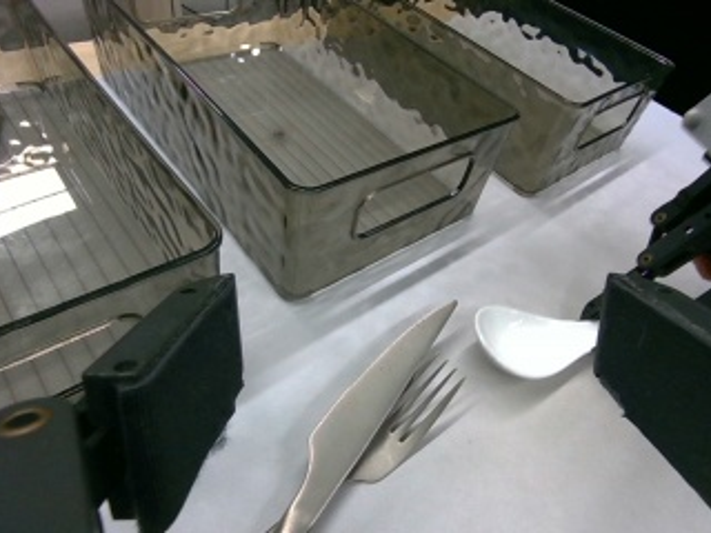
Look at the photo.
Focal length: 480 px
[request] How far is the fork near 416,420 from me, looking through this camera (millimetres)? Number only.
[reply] 217
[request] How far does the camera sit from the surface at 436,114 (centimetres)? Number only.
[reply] 31.7
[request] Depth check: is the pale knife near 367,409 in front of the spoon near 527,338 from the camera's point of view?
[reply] yes
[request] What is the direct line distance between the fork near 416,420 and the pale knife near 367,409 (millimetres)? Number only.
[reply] 30
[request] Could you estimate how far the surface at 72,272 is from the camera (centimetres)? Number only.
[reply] 24.1
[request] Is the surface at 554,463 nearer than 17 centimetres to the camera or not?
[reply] no
